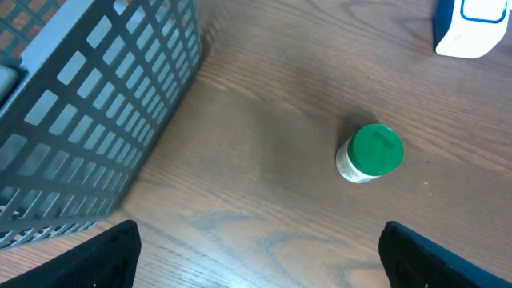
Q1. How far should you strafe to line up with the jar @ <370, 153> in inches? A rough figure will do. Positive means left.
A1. -6

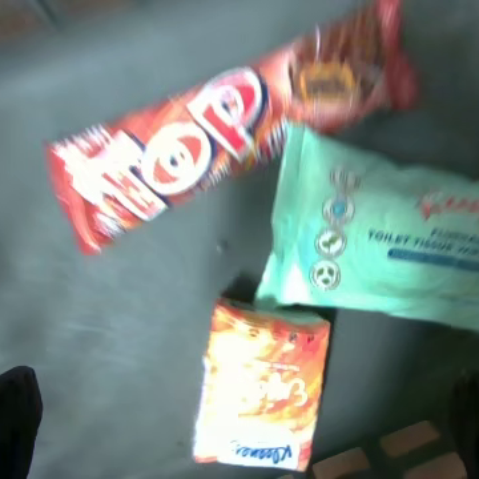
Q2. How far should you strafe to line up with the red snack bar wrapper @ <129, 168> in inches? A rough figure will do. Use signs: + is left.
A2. 2

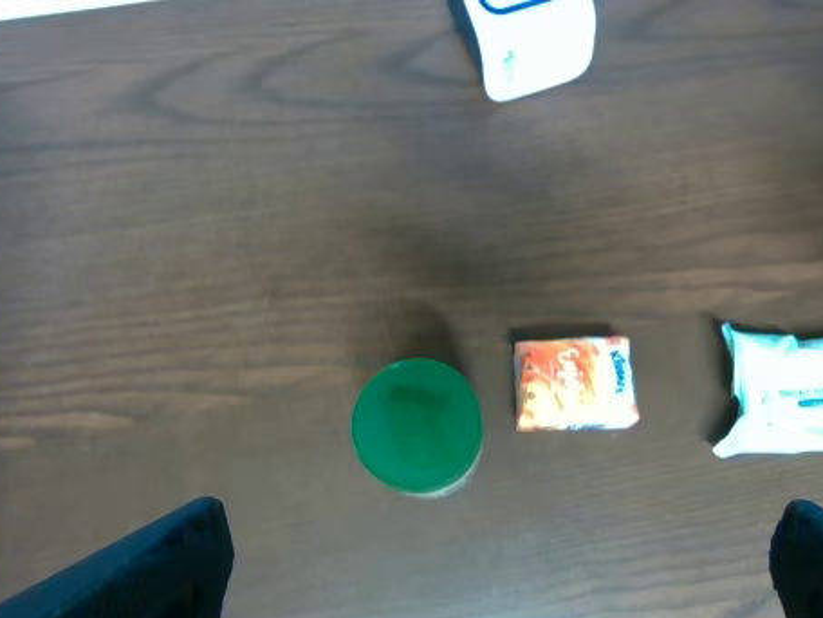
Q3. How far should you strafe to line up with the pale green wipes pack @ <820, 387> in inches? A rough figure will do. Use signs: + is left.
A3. -8

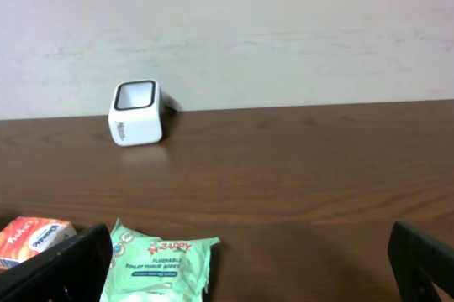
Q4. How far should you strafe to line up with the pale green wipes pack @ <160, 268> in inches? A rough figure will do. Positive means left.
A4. 3

